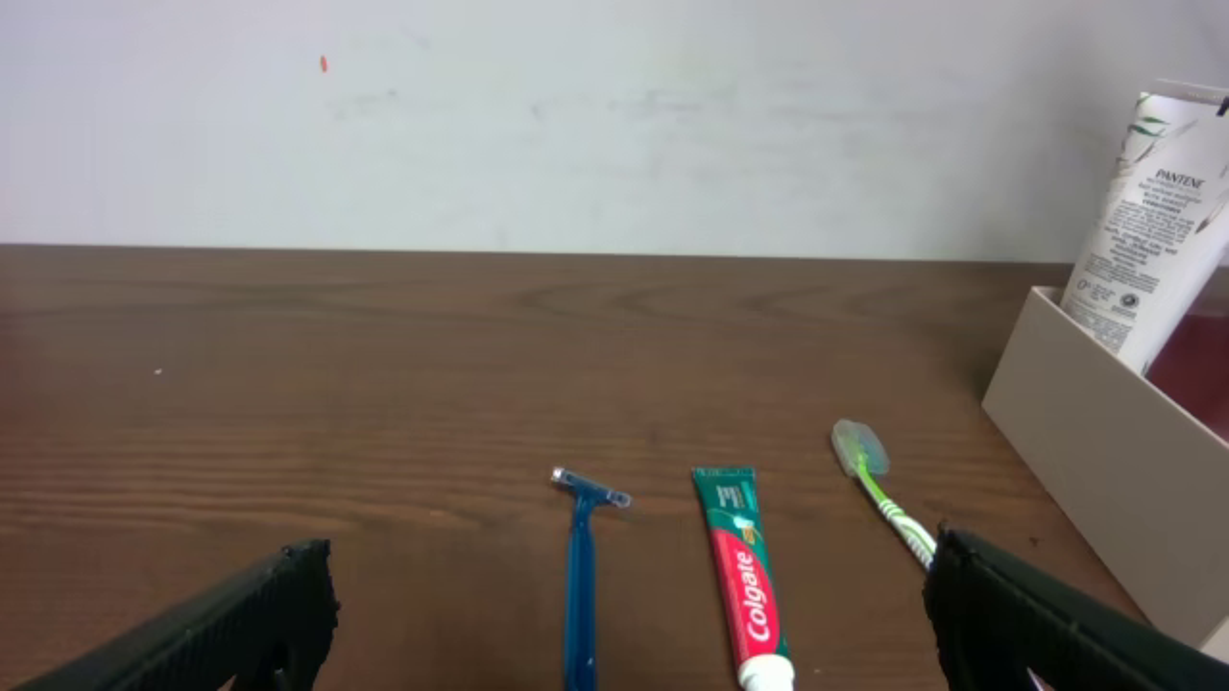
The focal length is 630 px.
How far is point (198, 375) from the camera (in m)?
0.421
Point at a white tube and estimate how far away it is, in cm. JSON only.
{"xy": [1158, 240], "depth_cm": 31.1}
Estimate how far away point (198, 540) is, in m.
0.303
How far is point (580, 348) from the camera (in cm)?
47.2
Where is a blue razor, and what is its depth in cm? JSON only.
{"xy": [596, 496], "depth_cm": 33.8}
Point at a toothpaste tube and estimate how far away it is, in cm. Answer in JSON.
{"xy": [722, 482], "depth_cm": 34.1}
